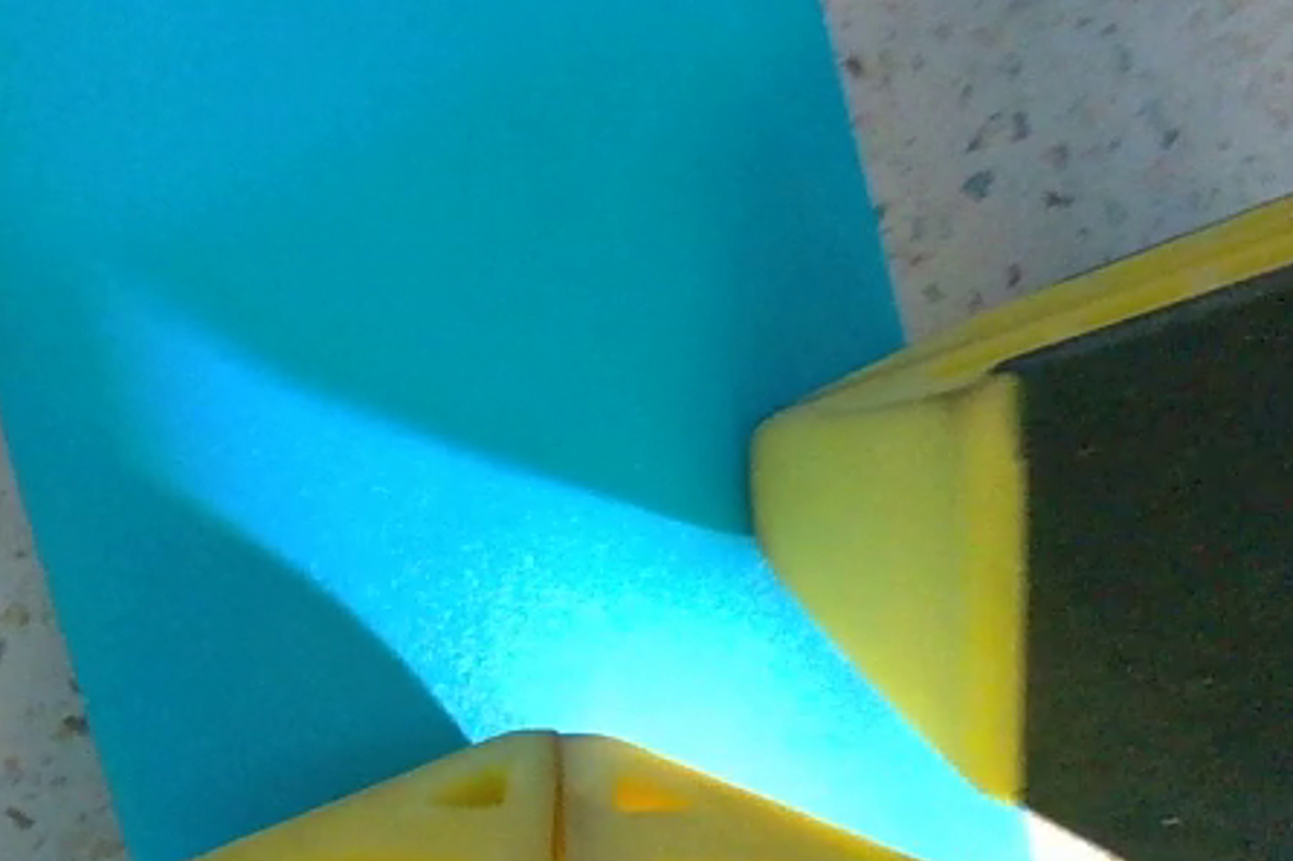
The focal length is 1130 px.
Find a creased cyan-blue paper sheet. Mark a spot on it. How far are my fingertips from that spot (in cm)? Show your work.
Where the fingertips would meet: pixel (557, 795), depth ≈ 9.3 cm
Creased cyan-blue paper sheet: pixel (384, 129), depth ≈ 10.5 cm
Ahead = object depth − fingertip depth = 10.5 − 9.3 = 1.2 cm
Right of the fingertips ≈ -1.6 cm
Down from the fingertips ≈ -5.8 cm
Total distance = √(ahead² + right² + down²) = √(1.2² + (-1.6)² + (-5.8)²) = 6.1 cm
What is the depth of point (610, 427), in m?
0.112
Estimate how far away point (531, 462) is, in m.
0.109
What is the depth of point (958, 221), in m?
0.132
